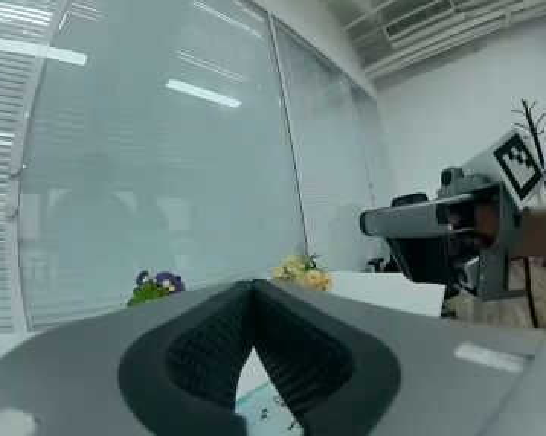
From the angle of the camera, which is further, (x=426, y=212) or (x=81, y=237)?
(x=81, y=237)

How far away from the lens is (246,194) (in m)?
0.89

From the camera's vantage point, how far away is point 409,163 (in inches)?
104.35

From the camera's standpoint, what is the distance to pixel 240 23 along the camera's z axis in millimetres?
927

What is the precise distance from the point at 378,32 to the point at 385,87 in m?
0.78

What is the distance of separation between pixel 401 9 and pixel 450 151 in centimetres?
197.5

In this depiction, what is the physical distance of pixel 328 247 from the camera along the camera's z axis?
4.277 ft

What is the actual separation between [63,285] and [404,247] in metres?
0.69

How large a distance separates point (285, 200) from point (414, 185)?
2.34 metres

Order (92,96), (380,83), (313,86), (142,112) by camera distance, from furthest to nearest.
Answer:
(380,83) → (313,86) → (142,112) → (92,96)

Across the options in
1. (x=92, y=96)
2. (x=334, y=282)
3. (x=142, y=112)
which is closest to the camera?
(x=92, y=96)

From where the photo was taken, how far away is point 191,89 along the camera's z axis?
71.6 centimetres

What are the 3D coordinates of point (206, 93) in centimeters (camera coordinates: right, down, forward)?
(-25.6, -47.2, 76.6)

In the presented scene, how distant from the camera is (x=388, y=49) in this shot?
2392 mm

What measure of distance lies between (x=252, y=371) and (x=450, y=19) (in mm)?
3375

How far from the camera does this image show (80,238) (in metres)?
0.47

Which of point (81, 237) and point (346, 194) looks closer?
point (81, 237)

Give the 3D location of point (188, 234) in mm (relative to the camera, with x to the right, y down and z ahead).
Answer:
(-265, 57, 705)

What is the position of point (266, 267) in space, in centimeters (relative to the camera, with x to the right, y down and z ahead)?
(-2.7, 20.3, 94.8)

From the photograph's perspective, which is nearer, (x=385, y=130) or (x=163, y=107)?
(x=163, y=107)

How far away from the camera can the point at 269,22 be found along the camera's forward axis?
1114 millimetres

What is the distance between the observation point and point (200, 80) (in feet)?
2.45

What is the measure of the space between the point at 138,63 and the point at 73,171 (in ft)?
1.36
